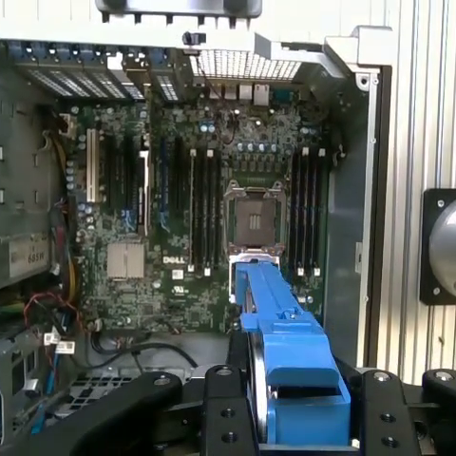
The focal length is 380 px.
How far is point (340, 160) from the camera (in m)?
0.44
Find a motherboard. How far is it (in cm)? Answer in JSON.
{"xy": [199, 187], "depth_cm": 46.5}
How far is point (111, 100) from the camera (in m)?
0.45
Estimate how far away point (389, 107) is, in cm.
32.7
